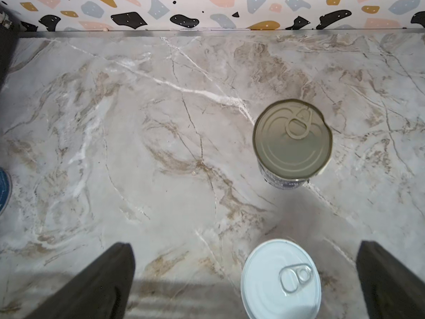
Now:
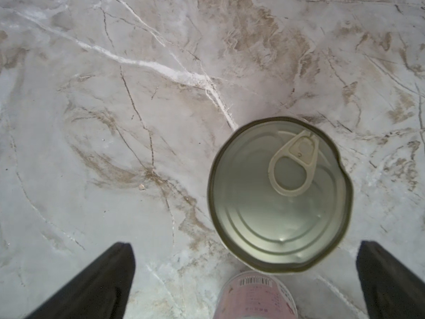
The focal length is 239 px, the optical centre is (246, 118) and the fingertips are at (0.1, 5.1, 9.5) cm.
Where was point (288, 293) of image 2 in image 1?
[302, 251]
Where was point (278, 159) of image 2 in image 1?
[290, 120]
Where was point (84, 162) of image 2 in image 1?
[154, 156]
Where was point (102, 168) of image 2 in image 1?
[166, 160]
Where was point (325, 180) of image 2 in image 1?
[317, 131]
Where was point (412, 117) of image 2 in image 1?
[382, 122]
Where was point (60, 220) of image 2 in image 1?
[133, 198]
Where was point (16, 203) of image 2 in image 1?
[103, 186]
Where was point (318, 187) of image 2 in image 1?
[313, 134]
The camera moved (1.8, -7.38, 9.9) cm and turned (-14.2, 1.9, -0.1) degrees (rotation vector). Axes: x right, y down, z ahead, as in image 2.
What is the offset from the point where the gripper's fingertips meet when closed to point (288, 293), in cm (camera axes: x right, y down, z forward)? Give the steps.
Same point in image 1: (302, 251)
Lens distortion: small
Corrected for the turn = (302, 251) rotated by (14.2, -1.9, 0.1) degrees = (289, 181)
Disparity in y = 181 - 293 = -112 px
Pixels from centre = 181 - 118 = 63 px
Depth = (focal length * move down - pixels from centre * move ahead) / disparity = (239 * (-7.38) - 63 * 9.9) / (-112) = (-1763.82 - 623.7) / (-112) = -2387.52 / (-112) = 21.3 cm
Right of the camera ≈ 3.7 cm
Down from the camera ≈ 14.6 cm
Offset = (right, down, depth) - fingertips = (3.7, 14.6, 21.3) - (0.1, 5.1, 9.5) = (3.6, 9.5, 11.8) cm
Between the fingers? no
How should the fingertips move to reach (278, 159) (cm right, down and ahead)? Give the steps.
Same point in image 1: (290, 120)
Lens distortion: small
Corrected for the turn = (290, 120) rotated by (14.2, -1.9, 0.1) degrees = (283, 60)
Disparity in y = 60 - 159 = -99 px
Pixels from centre = 60 - 118 = -58 px
Depth = (focal length * move down - pixels from centre * move ahead) / disparity = (239 * (-7.38) - (-58) * 9.9) / (-99) = (-1763.82 - (-574.2)) / (-99) = -1189.62 / (-99) = 12.0 cm
Right of the camera ≈ 1.6 cm
Down from the camera ≈ 1.9 cm
Offset = (right, down, depth) - fingertips = (1.6, 1.9, 12.0) - (0.1, 5.1, 9.5) = (1.5, -3.2, 2.5) cm
Between the fingers? no
